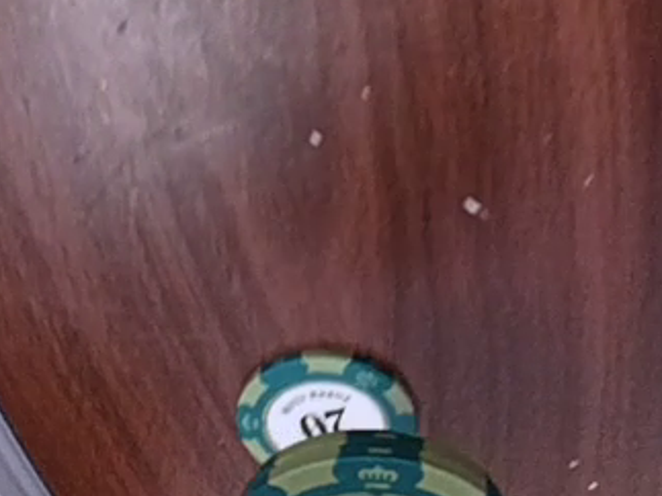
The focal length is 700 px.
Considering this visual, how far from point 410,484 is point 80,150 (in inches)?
3.38

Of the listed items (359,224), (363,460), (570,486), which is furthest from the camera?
(570,486)

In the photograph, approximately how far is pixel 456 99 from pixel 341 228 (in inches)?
1.27

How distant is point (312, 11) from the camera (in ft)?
0.363

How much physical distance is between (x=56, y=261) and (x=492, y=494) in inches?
3.89

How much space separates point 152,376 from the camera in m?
0.151

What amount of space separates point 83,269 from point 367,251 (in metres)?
0.059

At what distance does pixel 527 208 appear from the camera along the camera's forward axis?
126 millimetres

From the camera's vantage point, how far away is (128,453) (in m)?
0.165

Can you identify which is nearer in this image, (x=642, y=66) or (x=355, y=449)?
(x=355, y=449)

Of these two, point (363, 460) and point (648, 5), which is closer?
point (363, 460)

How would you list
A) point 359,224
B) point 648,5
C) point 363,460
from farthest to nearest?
point 359,224 > point 648,5 > point 363,460

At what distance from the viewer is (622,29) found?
4.28 inches

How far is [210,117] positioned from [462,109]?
45mm

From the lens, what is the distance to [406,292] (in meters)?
0.137

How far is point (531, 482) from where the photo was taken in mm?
163

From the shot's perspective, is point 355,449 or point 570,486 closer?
point 355,449

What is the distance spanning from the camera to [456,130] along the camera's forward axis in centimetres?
12.0

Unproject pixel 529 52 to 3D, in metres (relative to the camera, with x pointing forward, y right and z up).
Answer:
(0.112, 0.034, 0.033)

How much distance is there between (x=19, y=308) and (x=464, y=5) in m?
0.113

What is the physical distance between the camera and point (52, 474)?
173 millimetres

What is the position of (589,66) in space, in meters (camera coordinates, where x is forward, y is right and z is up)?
(0.112, 0.045, 0.031)

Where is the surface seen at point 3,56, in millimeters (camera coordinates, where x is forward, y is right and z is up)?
(117, -62, 34)
